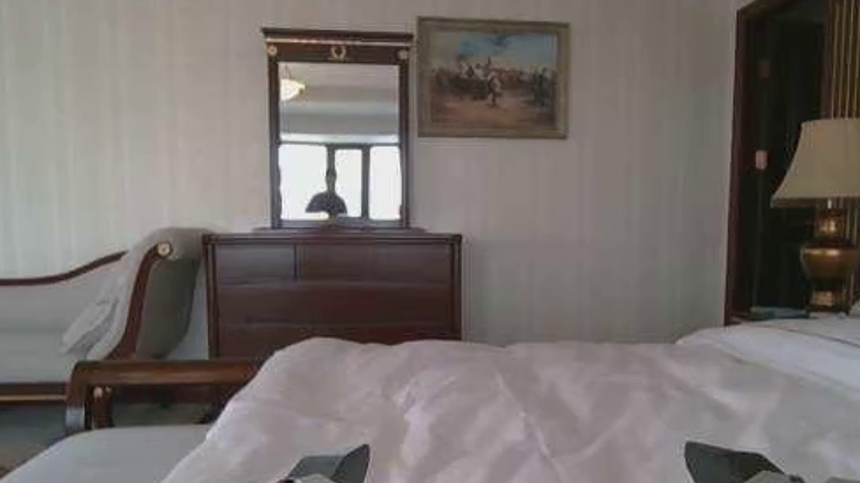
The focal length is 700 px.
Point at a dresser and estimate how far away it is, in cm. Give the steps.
Location: (282, 288)
Endpoints: (208, 297), (458, 283)
Size in pixels = sqrt((458 - 208)^2 + (297 - 283)^2) = 250 px
Physical size: about 113.4 cm
Depth = focal length * physical size / size in pixels = 700 * 113.4 / 250 = 317.5 cm
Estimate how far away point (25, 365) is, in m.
2.79
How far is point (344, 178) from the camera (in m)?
3.61
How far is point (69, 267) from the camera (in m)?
3.48
